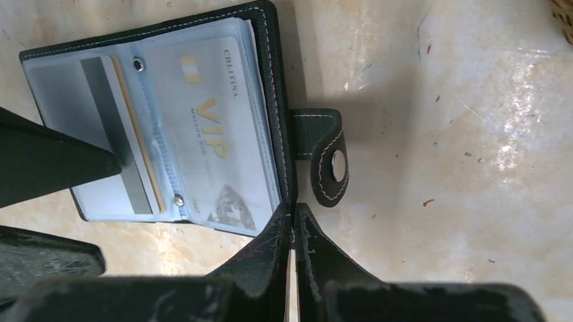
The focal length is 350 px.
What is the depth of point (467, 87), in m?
0.126
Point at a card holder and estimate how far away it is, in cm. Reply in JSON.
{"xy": [114, 62], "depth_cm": 16.3}
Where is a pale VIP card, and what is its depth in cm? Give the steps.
Position in the image: (197, 76)
Edge pixels: (190, 43), (232, 229)
Span in pixels = sqrt((232 - 190)^2 + (229 - 43)^2) = 191 px
Real span: about 8.7 cm
Depth = focal length * real span / span in pixels = 350 * 8.7 / 191 = 15.9 cm
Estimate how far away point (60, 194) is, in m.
0.230
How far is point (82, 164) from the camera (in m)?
0.173
